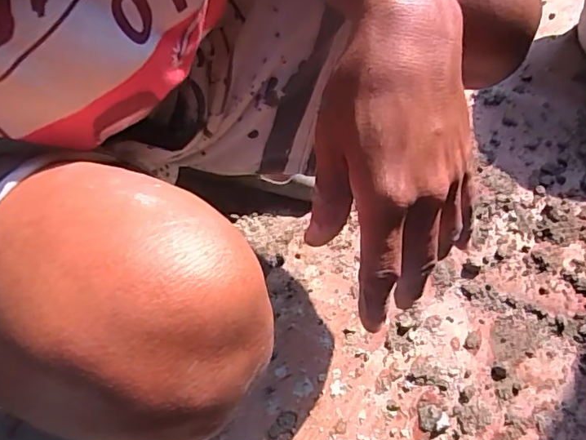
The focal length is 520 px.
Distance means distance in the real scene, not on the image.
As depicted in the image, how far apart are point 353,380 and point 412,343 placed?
7.3 centimetres

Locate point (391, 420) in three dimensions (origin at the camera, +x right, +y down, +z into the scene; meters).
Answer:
(0.099, 0.197, 0.499)

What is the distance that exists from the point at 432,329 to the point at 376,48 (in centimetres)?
38.2

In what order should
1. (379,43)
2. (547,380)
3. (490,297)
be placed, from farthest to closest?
(490,297) → (547,380) → (379,43)

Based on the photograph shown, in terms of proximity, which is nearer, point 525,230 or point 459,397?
point 459,397

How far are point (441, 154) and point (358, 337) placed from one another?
34.3cm

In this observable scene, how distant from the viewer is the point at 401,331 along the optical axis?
54.4 centimetres

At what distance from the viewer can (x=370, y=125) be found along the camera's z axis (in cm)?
23.4

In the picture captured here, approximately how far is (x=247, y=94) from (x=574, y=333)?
407 mm

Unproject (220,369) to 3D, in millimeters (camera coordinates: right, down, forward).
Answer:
(-28, 61, 216)

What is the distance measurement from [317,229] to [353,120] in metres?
0.067

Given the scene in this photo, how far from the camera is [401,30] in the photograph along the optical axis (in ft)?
0.764

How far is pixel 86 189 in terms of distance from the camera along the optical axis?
241 mm

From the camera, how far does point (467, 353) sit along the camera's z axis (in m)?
0.522

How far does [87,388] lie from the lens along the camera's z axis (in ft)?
0.669

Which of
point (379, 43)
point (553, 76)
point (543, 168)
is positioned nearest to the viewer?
point (379, 43)

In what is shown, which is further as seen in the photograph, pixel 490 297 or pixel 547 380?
pixel 490 297

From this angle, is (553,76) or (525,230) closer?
(525,230)

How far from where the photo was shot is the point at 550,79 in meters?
0.688

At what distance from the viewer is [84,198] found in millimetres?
235

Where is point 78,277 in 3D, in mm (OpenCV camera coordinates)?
(-77, 21, 202)

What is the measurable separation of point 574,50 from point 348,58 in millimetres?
636

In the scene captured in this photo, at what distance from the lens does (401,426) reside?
1.624ft
